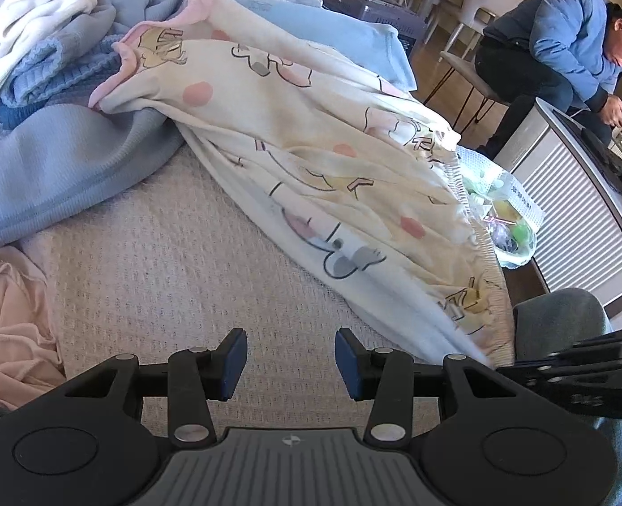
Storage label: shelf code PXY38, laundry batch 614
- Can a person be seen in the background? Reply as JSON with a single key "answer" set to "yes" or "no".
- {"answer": "yes"}
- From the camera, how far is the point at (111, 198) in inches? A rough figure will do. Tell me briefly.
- Depth: 8 inches.
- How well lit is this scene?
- It is evenly and brightly lit, with only soft shadows.
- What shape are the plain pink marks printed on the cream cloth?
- Round dots
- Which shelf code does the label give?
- PXY38
